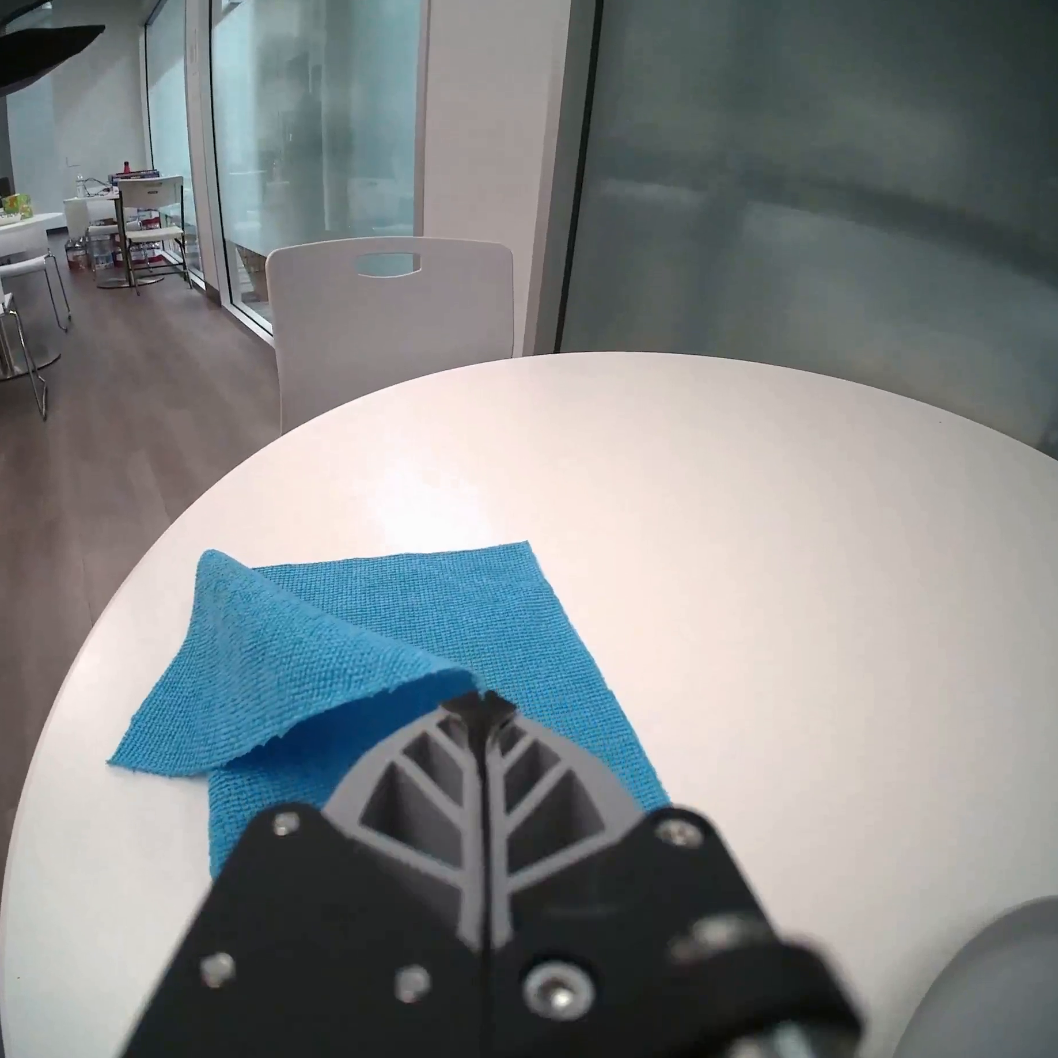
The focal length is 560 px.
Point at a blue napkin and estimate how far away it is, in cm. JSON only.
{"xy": [299, 664], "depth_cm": 15.6}
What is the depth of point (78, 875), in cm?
14.8
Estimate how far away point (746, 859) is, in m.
0.170
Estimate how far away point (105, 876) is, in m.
0.150
